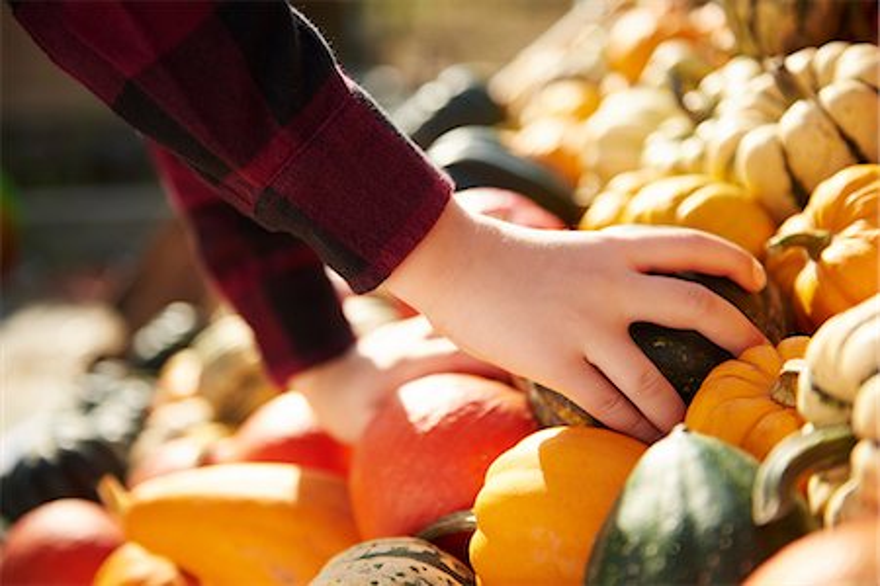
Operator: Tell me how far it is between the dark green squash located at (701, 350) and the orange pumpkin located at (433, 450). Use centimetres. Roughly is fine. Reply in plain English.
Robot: The dark green squash located at (701, 350) and the orange pumpkin located at (433, 450) are 13 centimeters apart.
